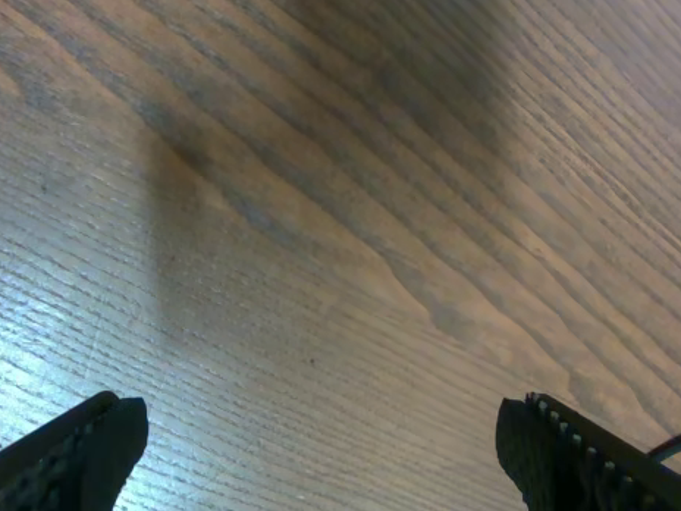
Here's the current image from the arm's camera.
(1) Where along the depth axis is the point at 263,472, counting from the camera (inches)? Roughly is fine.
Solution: Around 7 inches.
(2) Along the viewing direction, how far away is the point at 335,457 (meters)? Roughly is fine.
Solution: Around 0.19 meters.
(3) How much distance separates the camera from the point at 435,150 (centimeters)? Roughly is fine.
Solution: Around 18 centimeters.
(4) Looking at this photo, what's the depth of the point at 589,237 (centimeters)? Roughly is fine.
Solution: Around 21 centimeters.
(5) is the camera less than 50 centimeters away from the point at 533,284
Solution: Yes.
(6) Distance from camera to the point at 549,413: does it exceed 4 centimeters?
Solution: Yes.
